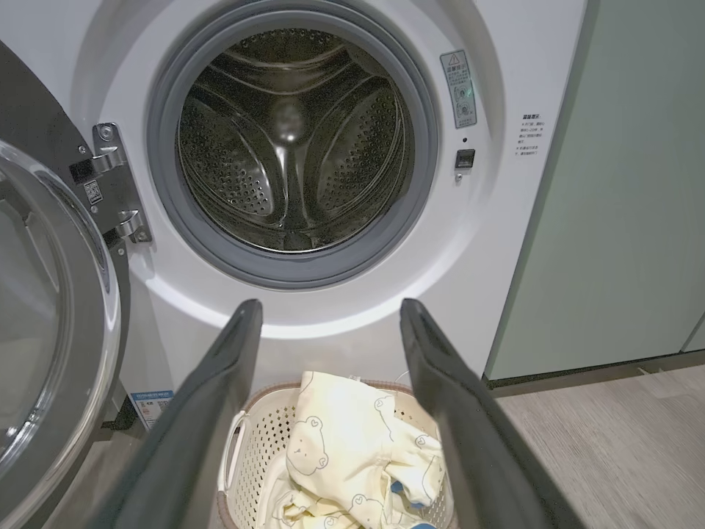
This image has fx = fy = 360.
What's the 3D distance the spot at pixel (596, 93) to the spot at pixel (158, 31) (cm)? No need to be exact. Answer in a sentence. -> The straight-line distance between the spot at pixel (596, 93) and the spot at pixel (158, 31) is 47 centimetres.
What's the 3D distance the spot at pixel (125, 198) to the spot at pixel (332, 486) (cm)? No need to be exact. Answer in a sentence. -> The straight-line distance between the spot at pixel (125, 198) and the spot at pixel (332, 486) is 44 centimetres.
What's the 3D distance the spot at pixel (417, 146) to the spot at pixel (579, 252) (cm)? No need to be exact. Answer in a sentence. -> The straight-line distance between the spot at pixel (417, 146) and the spot at pixel (579, 252) is 30 centimetres.
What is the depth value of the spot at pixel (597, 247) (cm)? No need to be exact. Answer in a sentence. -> From the viewpoint of this photo, the spot at pixel (597, 247) is 53 centimetres away.
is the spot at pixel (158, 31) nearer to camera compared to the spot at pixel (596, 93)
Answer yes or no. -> yes
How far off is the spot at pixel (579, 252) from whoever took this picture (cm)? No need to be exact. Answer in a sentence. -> From where the picture was taken, the spot at pixel (579, 252) is about 53 centimetres away.
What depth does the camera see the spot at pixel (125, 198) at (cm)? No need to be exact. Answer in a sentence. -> Measured from the camera, the spot at pixel (125, 198) is 39 centimetres away.
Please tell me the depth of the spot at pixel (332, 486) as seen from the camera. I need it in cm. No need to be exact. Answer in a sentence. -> In camera coordinates, the spot at pixel (332, 486) has a depth of 47 centimetres.
